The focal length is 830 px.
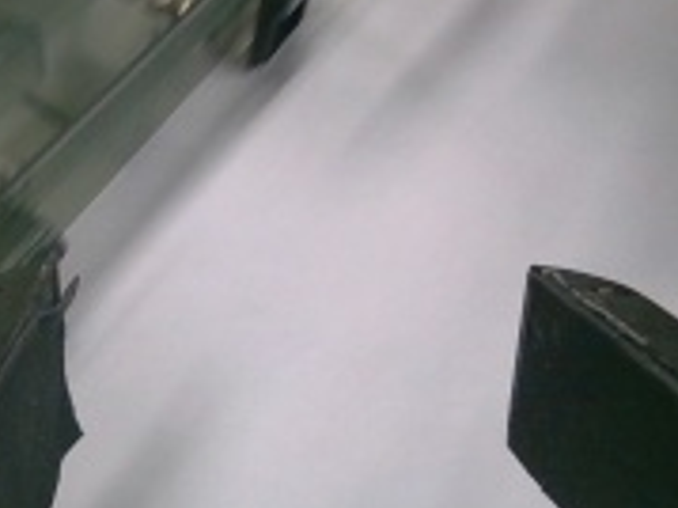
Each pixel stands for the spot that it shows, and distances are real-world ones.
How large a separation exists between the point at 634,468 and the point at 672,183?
0.193 m

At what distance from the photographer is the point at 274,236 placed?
19.7 cm

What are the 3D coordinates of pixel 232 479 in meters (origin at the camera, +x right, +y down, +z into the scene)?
(-0.021, 0.045, 0.159)

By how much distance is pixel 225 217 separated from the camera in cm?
19.5

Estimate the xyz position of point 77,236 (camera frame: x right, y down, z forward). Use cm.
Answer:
(-5.8, -0.4, 17.7)

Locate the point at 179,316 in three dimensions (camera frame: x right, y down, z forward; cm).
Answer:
(-3.5, 1.4, 17.5)

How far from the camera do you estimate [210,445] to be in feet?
0.529

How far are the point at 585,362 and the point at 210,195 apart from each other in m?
0.122

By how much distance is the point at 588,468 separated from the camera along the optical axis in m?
0.092

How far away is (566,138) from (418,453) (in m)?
0.119

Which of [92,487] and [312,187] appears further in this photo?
[312,187]

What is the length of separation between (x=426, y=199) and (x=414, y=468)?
0.075m

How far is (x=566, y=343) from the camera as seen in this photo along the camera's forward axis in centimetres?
9.6

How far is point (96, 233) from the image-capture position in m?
0.180

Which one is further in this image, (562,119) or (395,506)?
(562,119)

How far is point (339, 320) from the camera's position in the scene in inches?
7.48

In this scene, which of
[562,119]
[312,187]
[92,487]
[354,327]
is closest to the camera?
[92,487]

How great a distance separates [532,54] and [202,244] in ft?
0.450

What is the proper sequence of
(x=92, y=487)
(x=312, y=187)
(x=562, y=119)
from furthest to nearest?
(x=562, y=119)
(x=312, y=187)
(x=92, y=487)

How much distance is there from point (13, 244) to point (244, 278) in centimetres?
6.6

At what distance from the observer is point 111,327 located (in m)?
0.168

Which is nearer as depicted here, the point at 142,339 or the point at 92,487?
the point at 92,487

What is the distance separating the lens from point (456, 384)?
191mm
